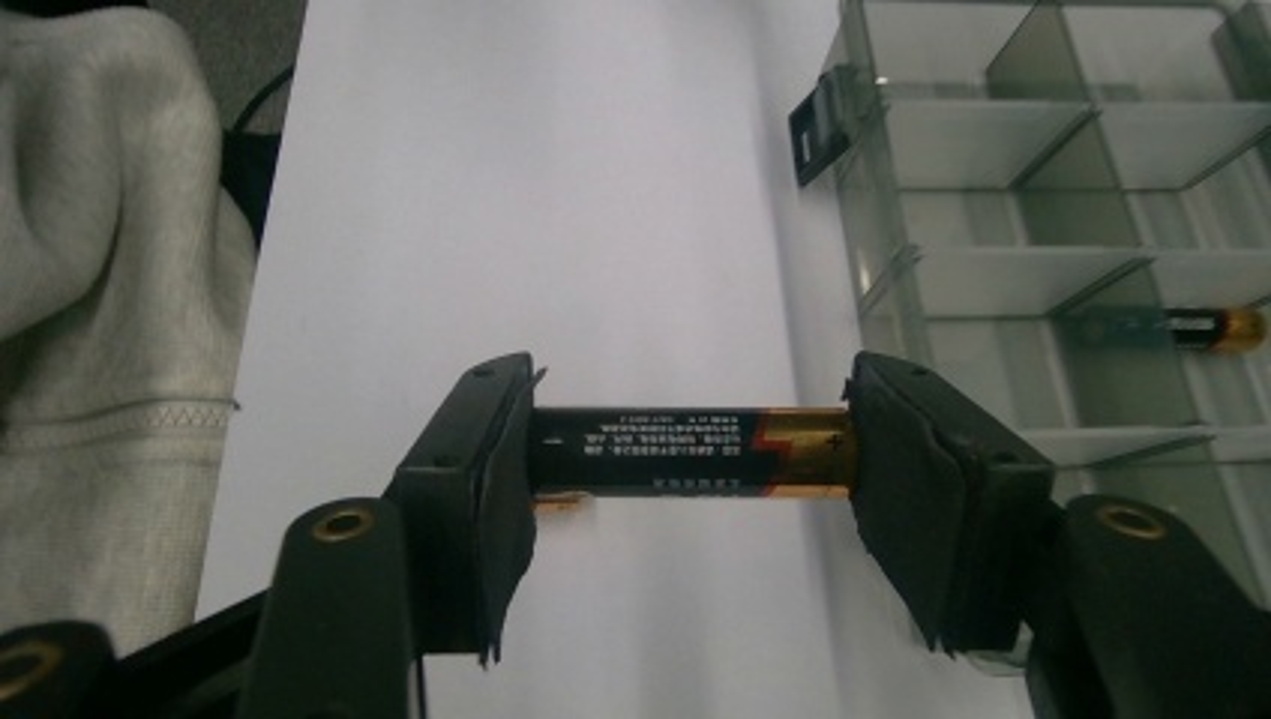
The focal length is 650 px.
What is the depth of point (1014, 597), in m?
0.065
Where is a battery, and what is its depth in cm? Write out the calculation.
Location: (681, 450)
Opposite edges: (692, 408), (692, 495)
Size in the image = 495 - 408 = 87 px
True size ≈ 1.2 cm
Distance = focal length * true size / size in the image = 650 * 1.2 / 87 = 9.0 cm
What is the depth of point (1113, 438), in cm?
15.6
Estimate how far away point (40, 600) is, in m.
0.177
